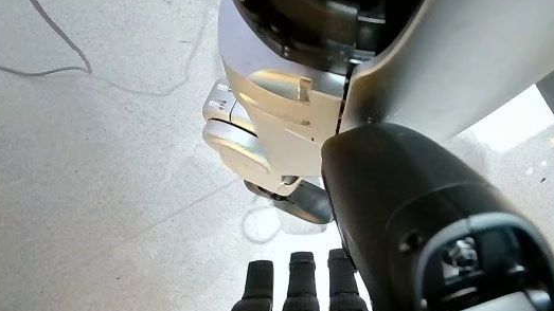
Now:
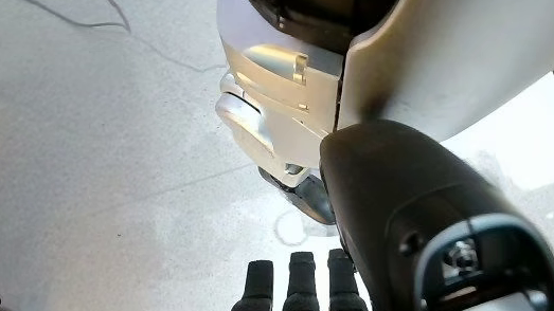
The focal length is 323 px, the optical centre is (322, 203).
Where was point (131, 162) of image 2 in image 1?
[114, 202]
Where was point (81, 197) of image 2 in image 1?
[70, 248]
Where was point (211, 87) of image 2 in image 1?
[179, 112]
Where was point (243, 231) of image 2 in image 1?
[241, 247]
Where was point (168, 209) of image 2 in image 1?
[163, 242]
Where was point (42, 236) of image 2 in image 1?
[39, 296]
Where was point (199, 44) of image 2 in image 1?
[158, 71]
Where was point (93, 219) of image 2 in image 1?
[88, 268]
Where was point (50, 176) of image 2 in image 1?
[33, 233]
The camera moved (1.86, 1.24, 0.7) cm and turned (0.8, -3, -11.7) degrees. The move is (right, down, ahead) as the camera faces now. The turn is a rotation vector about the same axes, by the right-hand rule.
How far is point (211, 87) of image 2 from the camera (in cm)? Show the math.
Same point in image 1: (179, 112)
Lens distortion: small
With the camera's turn undone = (179, 112) rotated by (-0.8, 3, 11.7) degrees = (219, 94)
Disparity in x = 219 - 211 = 8 px, too small to triangulate
Depth ~ 78.0 cm
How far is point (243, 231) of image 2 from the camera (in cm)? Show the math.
Same point in image 1: (241, 247)
Lens distortion: small
With the camera's turn undone = (241, 247) rotated by (-0.8, 3, 11.7) degrees = (251, 236)
Disparity in x = 251 - 243 = 8 px, too small to triangulate
Depth ~ 75.4 cm
